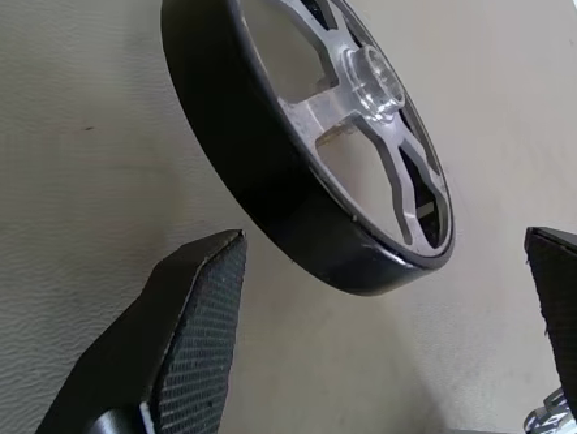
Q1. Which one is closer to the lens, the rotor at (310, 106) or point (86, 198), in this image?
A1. Point (86, 198)

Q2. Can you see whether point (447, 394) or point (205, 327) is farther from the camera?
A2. Point (447, 394)

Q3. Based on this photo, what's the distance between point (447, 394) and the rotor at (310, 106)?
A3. ~0.123 meters

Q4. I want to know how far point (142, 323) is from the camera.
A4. ~0.071 meters

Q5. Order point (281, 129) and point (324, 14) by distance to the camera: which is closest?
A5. Point (281, 129)

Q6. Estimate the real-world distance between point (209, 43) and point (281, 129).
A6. ~0.022 meters

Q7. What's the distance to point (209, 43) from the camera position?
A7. ~0.096 meters

